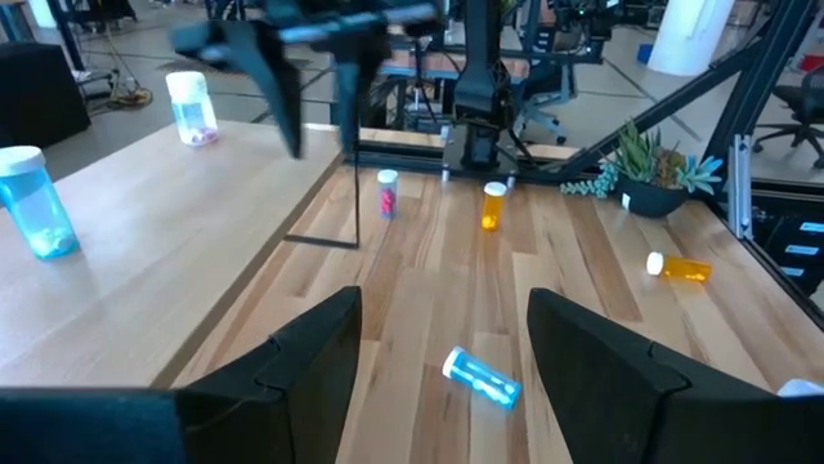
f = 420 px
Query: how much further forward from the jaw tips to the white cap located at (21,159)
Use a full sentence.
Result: The forward distance from the fingertips along the gripper's pointing direction to the white cap located at (21,159) is 0.124 m.
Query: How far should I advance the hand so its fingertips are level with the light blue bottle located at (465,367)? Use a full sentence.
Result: The axial distance from the jaws to the light blue bottle located at (465,367) is 0.197 m.
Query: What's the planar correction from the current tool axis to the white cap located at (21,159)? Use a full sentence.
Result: Aligning the claw with the white cap located at (21,159) in the end effector's frame takes 0.221 m left and 0.018 m up.
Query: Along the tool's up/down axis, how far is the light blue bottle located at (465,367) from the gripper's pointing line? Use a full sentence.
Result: According to the wrist camera, the light blue bottle located at (465,367) sits relative to the claw's center line at 0.171 m down.
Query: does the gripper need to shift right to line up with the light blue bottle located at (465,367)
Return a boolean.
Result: true
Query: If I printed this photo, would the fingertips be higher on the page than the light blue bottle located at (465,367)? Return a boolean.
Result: True.
